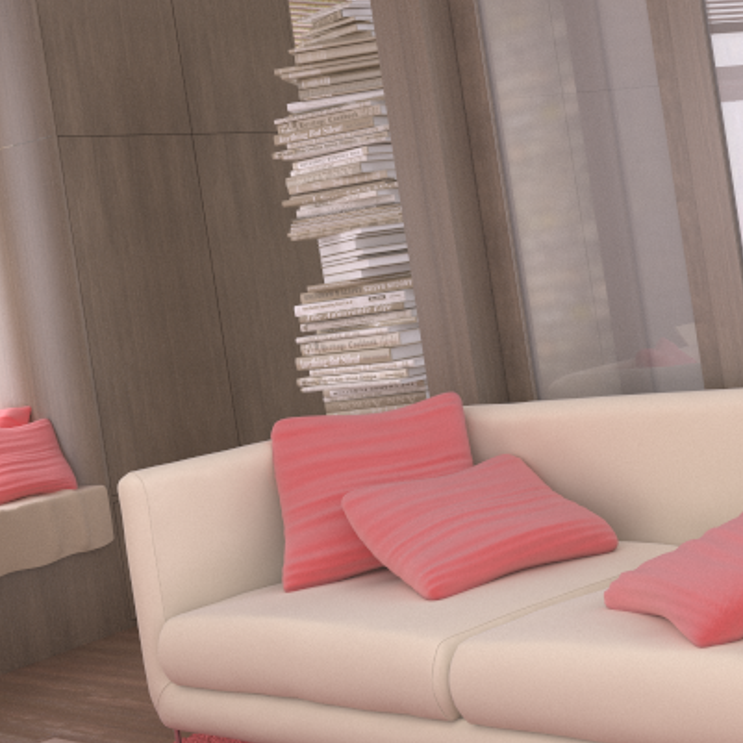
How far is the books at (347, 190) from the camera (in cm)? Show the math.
Endpoints: (288, 195), (397, 190)
Actual size ≈ 38.3 cm
Apparent size = √((397 - 288)² + (195 - 190)²) = 109 px
Focal length ≈ 1640 px
Depth = focal length × actual size / apparent size = 1640 × 38.3 / 109 = 576.3 cm
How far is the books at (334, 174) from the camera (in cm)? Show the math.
Endpoints: (287, 184), (395, 167)
Actual size ≈ 38.5 cm
Apparent size = √((395 - 287)² + (184 - 167)²) = 109 px
Depth = focal length × actual size / apparent size = 1640 × 38.5 / 109 = 579.3 cm
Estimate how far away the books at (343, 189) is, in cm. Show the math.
Endpoints: (288, 198), (397, 183)
Actual size ≈ 38.5 cm
Apparent size = √((397 - 288)² + (198 - 183)²) = 110 px
Depth = focal length × actual size / apparent size = 1640 × 38.5 / 110 = 574.0 cm
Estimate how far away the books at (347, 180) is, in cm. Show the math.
Endpoints: (286, 181), (395, 175)
Actual size ≈ 38.3 cm
Apparent size = √((395 - 286)² + (181 - 175)²) = 109 px
Depth = focal length × actual size / apparent size = 1640 × 38.3 / 109 = 576.3 cm
